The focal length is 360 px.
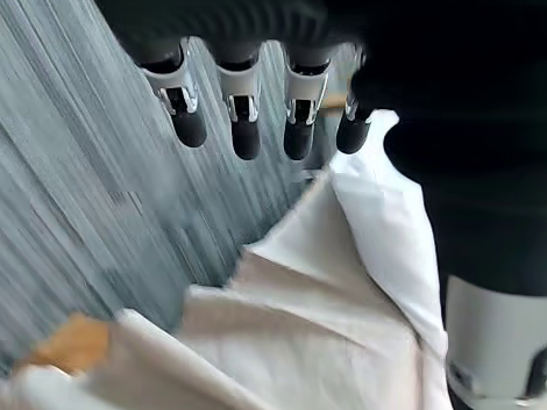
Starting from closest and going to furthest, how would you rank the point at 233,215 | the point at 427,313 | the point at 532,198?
the point at 532,198 < the point at 427,313 < the point at 233,215

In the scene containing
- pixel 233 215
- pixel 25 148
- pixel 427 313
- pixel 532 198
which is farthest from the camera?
pixel 233 215

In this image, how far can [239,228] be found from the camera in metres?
0.965

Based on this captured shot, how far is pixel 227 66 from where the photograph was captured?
13.8 cm

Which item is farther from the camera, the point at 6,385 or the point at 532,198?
the point at 6,385

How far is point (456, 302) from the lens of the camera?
0.071 m

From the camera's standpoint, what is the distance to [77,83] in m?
0.633

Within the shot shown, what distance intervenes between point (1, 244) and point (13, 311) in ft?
0.329

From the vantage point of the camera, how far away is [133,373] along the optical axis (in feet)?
1.711

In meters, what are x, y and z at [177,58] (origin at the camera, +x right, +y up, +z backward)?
(-0.031, 0.048, -0.126)

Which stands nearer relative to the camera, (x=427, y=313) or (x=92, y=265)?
(x=427, y=313)

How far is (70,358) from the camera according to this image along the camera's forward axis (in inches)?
23.14

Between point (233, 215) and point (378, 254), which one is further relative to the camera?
point (233, 215)

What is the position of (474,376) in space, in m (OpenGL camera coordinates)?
(0.044, -0.037, -0.074)

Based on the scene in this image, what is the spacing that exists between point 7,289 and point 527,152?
2.174 feet

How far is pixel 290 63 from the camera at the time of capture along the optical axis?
126 mm

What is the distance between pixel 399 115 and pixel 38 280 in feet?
2.147

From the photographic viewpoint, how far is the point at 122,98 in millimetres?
702

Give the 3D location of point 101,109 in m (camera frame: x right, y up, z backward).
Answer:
(-0.294, 0.163, -0.666)

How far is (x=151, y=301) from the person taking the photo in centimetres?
74.9

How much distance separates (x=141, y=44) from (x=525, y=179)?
9.1cm

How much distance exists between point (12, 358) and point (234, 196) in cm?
55.2
